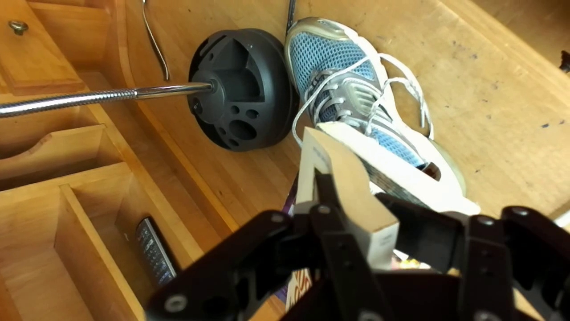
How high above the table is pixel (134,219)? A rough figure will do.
roughly 163 millimetres
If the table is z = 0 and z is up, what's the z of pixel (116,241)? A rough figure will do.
roughly 173 millimetres
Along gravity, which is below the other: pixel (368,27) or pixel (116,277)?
pixel (368,27)
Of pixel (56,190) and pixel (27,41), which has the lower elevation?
pixel (27,41)
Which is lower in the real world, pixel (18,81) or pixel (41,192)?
pixel (18,81)
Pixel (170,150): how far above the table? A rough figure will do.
roughly 17 millimetres
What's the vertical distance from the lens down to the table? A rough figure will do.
roughly 365 millimetres
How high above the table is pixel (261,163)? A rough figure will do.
roughly 0 millimetres
